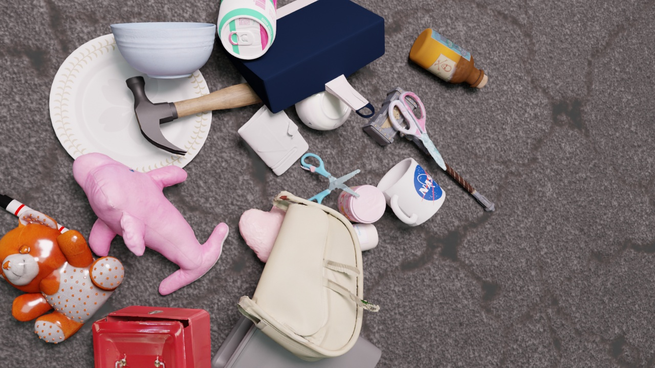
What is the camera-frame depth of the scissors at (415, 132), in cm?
87.2
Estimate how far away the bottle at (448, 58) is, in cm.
91.0
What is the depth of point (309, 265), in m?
0.642
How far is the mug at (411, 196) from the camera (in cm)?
85.2
